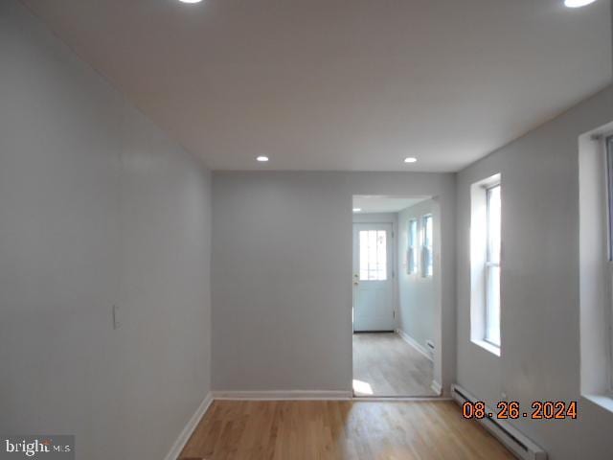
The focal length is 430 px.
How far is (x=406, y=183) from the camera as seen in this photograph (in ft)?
15.8

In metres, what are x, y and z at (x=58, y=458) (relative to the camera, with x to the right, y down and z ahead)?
(-1.00, 0.92, 1.74)

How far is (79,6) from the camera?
153cm

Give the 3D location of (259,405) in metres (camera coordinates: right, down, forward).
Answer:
(-0.50, 1.84, 4.49)

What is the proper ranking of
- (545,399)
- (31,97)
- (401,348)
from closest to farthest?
(31,97), (545,399), (401,348)

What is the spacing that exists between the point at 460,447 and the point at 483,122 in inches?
100

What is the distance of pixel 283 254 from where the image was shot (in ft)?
15.6

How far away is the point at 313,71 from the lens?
6.85ft

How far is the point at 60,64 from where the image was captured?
5.86ft

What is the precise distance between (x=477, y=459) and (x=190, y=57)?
3369 mm

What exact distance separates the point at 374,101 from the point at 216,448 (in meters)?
2.92

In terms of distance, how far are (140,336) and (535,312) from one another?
8.82 ft

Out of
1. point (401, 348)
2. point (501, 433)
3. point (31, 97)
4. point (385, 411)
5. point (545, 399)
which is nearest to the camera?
point (31, 97)

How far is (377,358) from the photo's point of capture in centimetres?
629

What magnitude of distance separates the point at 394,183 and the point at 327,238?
97 cm

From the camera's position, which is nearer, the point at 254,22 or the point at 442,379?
the point at 254,22

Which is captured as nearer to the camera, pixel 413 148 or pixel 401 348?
pixel 413 148

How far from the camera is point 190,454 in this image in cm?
335

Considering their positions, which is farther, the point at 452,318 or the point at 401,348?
the point at 401,348

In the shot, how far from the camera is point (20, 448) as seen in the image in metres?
1.51

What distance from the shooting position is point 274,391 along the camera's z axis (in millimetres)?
4691

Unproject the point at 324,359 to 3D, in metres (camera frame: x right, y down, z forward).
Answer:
(0.19, 1.43, 4.72)

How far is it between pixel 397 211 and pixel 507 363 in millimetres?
5120
